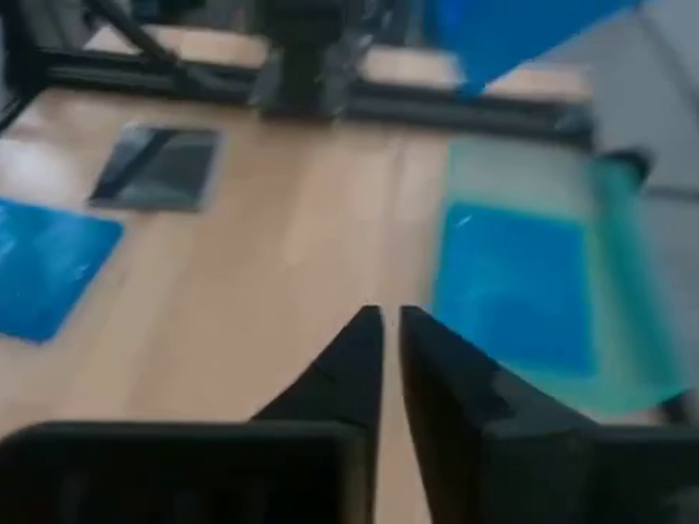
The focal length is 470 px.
Prompt: Depth reading at the spot at (424, 451) in mm? Answer in JSON.
Response: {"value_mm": 87}

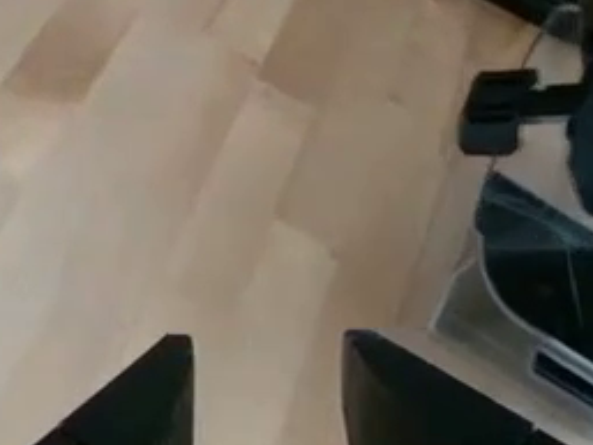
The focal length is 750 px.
Prompt: Depth reading at the spot at (10, 229) in mm? Answer in JSON.
Response: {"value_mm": 398}

